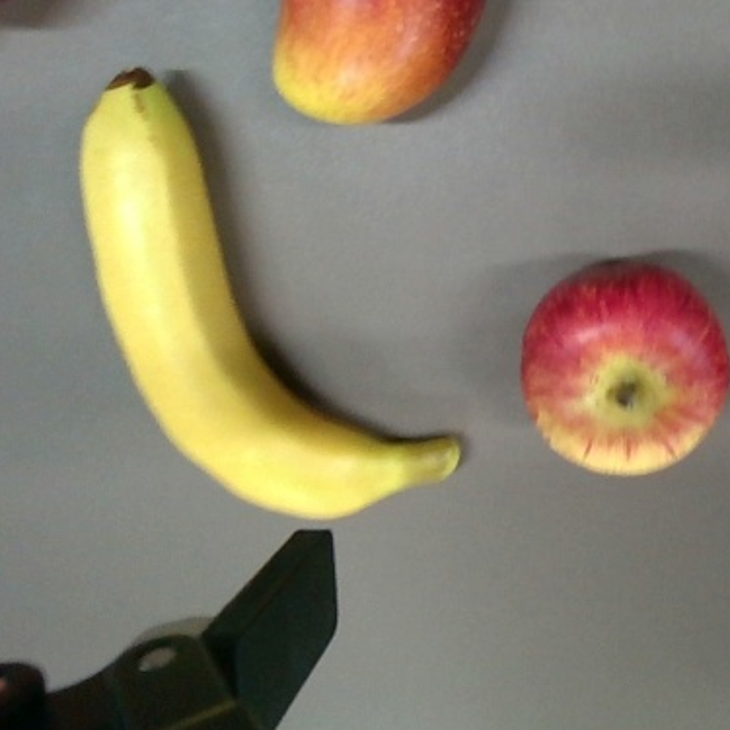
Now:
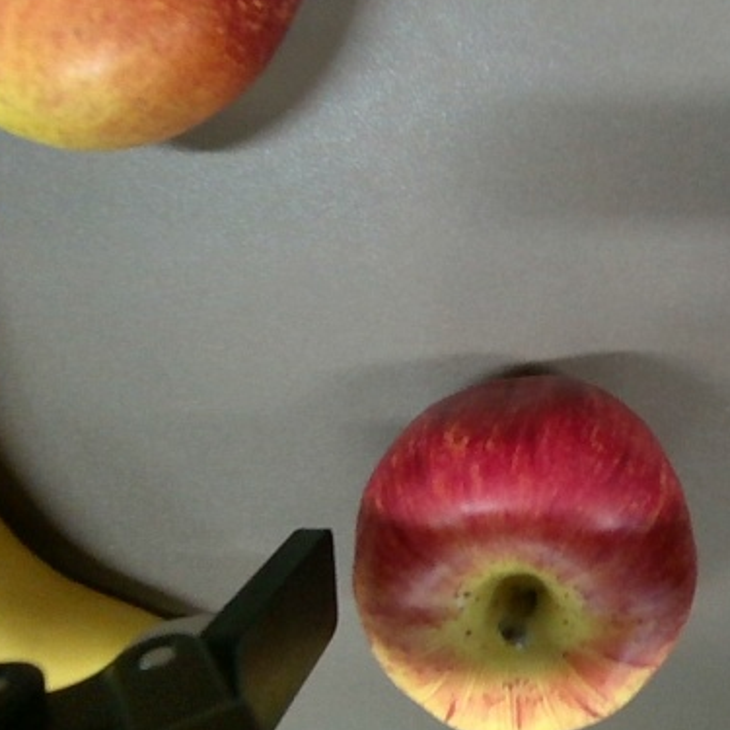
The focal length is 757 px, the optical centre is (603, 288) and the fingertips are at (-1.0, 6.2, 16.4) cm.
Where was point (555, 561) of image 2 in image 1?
[649, 357]
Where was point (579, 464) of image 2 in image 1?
[661, 301]
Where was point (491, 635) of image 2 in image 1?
[611, 404]
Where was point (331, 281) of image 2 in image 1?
[484, 207]
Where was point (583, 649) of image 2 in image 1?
[665, 411]
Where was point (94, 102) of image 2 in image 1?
[370, 95]
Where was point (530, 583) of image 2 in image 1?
[633, 372]
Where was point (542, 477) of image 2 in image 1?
[641, 308]
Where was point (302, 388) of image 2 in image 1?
[465, 279]
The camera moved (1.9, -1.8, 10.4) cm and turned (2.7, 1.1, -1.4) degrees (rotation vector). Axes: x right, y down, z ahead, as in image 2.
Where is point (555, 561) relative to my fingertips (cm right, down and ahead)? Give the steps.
Same point in image 1: (649, 357)
Lens distortion: small
Without the rotation = (649, 357) rotated by (-2.7, -1.1, 1.4) degrees = (632, 394)
Shift in y = 394 - 561 = -167 px
Pixels from centre = 394 - 288 = 106 px
Depth = (focal length * move down - pixels from centre * move ahead) / shift = (757 * (-1.8) - 106 * 10.4) / (-167) = (-1362.6 - 1102.4) / (-167) = -2465 / (-167) = 14.8 cm
Right of the camera = (x - centre x) * depth / focal length = (555 - 603) * 14.8 / 757 = -0.9 cm
Down from the camera = (y - centre y) * depth / focal length = (561 - 288) * 14.8 / 757 = 5.3 cm
Offset = (right, down, depth) - fingertips = (-0.9, 5.3, 14.8) - (-1.0, 6.2, 16.4) = (0.1, -0.9, -1.6) cm
Between the fingers? maybe
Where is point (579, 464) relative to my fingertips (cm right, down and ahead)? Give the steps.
Same point in image 1: (661, 301)
Lens distortion: small
Without the rotation = (661, 301) rotated by (-2.7, -1.1, 1.4) degrees = (646, 338)
Shift in y = 338 - 464 = -126 px
Pixels from centre = 338 - 288 = 50 px
Depth = (focal length * move down - pixels from centre * move ahead) / shift = (757 * (-1.8) - 50 * 10.4) / (-126) = (-1362.6 - 520) / (-126) = -1882.6 / (-126) = 14.9 cm
Right of the camera = (x - centre x) * depth / focal length = (579 - 603) * 14.9 / 757 = -0.5 cm
Down from the camera = (y - centre y) * depth / focal length = (464 - 288) * 14.9 / 757 = 3.5 cm
Offset = (right, down, depth) - fingertips = (-0.5, 3.5, 14.9) - (-1.0, 6.2, 16.4) = (0.5, -2.7, -1.5) cm
Between the fingers? no
